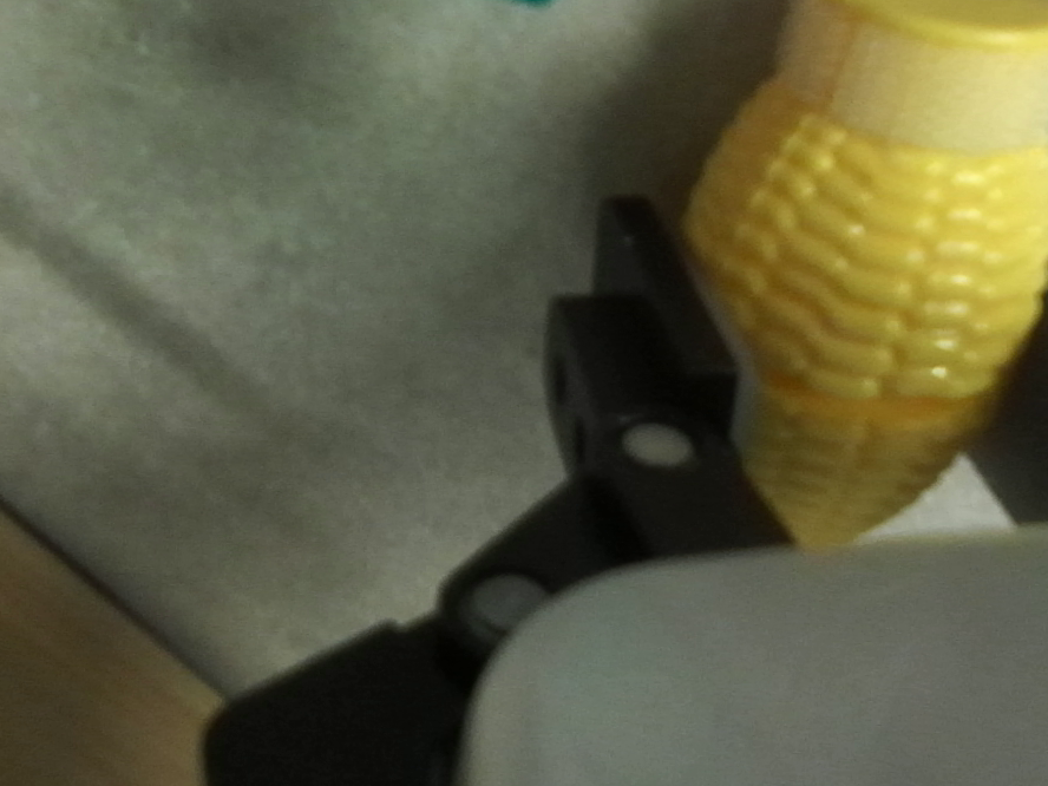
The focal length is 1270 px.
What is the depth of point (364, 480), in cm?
20.4
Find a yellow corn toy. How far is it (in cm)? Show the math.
Location: (879, 191)
Edge pixels: (713, 152), (1037, 312)
Apparent span = √((1037 − 713)² + (312 − 152)²) = 361 px
Actual span ≈ 3.6 cm
Depth = focal length × actual span ÷ apparent span = 1270 × 3.6 ÷ 361 = 12.7 cm
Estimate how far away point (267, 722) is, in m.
0.099
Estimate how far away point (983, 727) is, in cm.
7.0
